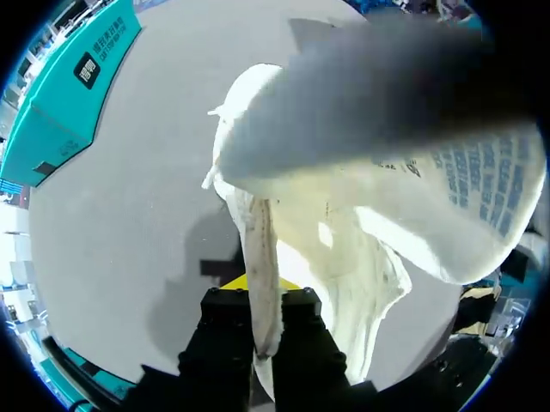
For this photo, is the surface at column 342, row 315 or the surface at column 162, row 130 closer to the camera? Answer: Pretty sure it's the surface at column 342, row 315.
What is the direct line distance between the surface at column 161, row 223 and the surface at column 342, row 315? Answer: Best guess: 20.2 centimeters.
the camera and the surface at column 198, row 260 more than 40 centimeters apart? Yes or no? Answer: no
